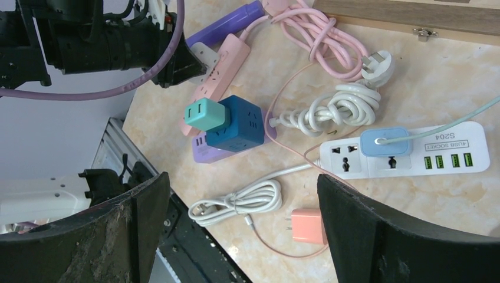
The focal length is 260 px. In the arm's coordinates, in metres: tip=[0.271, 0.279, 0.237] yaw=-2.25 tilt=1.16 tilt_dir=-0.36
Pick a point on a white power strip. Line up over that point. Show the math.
White power strip: at (413, 159)
Spot straight below the gripper: (347, 185)
Error right in the picture ~ 0.077 m
Error up in the picture ~ 0.025 m
Picture right, in the arm's axes = (cos(yaw), sin(yaw)) = (cos(-2.25), sin(-2.25)) = (-0.628, -0.778)
Picture up, in the arm's axes = (-sin(yaw), cos(yaw)) = (0.778, -0.628)
Move = error right * picture right + error up * picture up = 0.077 * (-0.628, -0.778) + 0.025 * (0.778, -0.628) = (-0.029, -0.076) m
Target = tip + move = (0.271, 0.279) + (-0.029, -0.076) = (0.242, 0.203) m
Length of the move = sqrt((-0.029)**2 + (-0.076)**2) = 0.081 m
Lined up to begin with (within 0.02 m)? 0.081 >= 0.02, so no
